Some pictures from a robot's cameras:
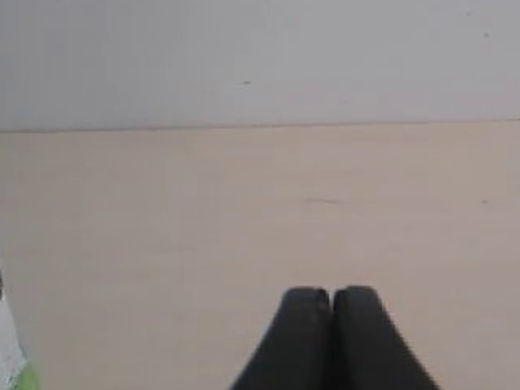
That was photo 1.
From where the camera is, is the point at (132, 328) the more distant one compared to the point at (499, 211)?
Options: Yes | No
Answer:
No
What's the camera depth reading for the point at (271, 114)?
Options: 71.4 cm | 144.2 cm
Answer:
71.4 cm
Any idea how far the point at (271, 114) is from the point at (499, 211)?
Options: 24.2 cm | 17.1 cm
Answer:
24.2 cm
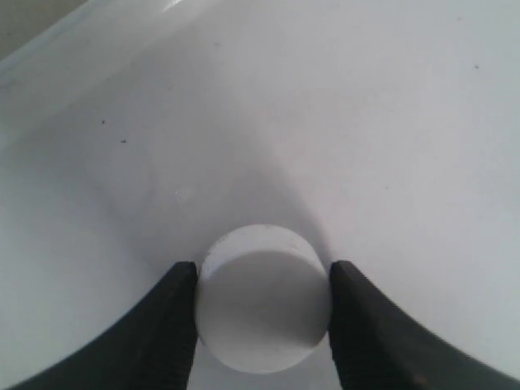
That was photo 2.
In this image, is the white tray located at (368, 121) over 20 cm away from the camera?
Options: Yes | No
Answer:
No
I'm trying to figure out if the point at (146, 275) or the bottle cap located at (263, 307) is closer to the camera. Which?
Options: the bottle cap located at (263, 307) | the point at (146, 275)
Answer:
the bottle cap located at (263, 307)
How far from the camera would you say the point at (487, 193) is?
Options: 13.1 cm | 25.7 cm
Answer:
13.1 cm
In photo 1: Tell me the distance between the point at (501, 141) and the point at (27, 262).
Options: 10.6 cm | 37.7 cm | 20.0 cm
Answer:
37.7 cm
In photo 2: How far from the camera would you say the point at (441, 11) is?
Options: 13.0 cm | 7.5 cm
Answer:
13.0 cm
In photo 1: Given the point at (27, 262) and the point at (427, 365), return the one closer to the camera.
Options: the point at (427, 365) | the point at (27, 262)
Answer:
the point at (427, 365)
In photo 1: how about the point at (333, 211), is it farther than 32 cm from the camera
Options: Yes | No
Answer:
Yes
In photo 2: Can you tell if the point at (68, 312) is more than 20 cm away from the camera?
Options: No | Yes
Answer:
No
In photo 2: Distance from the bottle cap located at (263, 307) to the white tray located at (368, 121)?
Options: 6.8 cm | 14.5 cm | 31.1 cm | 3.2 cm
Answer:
6.8 cm
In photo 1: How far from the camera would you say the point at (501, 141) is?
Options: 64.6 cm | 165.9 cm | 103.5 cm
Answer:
64.6 cm
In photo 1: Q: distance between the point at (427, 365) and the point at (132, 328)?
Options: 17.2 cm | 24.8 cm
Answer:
17.2 cm
